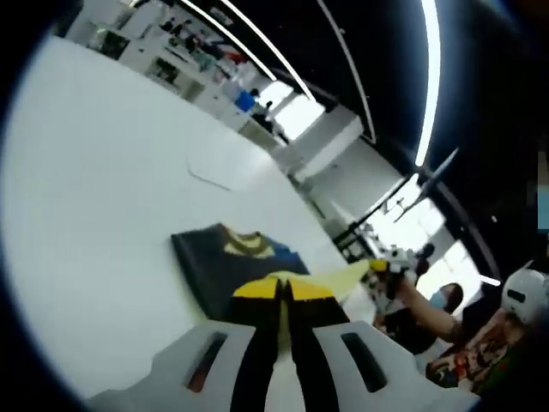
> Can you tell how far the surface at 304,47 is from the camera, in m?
Relative to the camera, the surface at 304,47 sits at a depth of 3.034 m.
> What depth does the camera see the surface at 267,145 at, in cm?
The z-distance from the camera to the surface at 267,145 is 275.5 cm.
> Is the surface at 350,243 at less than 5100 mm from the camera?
Yes.
